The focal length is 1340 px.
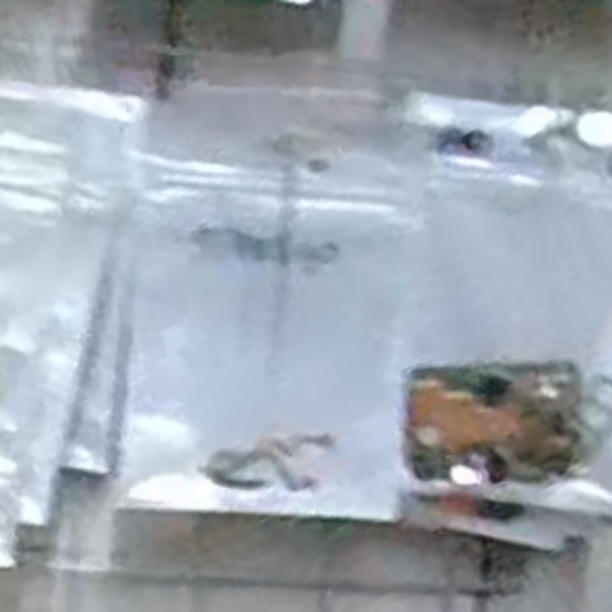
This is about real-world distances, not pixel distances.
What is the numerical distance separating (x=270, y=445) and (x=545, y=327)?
0.113 meters

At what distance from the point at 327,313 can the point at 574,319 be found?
9.3 cm

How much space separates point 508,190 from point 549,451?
10.3 cm

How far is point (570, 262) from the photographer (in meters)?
0.502

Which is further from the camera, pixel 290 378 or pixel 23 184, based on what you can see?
pixel 290 378

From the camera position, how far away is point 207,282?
0.500m

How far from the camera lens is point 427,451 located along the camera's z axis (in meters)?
0.528

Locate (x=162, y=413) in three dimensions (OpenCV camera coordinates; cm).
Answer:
(-5.4, 4.0, 51.2)

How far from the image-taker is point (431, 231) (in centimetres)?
49.8

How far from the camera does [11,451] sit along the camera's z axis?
0.487 m

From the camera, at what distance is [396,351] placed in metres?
0.514

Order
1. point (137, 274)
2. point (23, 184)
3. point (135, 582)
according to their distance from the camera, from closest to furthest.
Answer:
point (23, 184)
point (137, 274)
point (135, 582)

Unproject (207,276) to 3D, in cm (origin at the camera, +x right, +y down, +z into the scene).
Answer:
(-3.7, -1.1, 49.9)

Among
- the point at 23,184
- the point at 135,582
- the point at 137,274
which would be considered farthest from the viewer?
the point at 135,582

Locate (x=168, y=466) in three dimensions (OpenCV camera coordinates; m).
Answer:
(-0.052, 0.060, 0.516)

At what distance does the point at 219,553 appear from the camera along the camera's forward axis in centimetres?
60.0

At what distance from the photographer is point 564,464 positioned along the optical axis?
20.52 inches

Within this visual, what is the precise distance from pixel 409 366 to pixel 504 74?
120mm

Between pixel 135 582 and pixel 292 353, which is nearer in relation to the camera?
pixel 292 353

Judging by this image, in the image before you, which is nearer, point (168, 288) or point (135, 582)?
point (168, 288)

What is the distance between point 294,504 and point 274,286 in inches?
3.36

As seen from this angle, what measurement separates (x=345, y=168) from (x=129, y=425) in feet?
0.419

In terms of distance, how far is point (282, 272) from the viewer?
50.0 centimetres
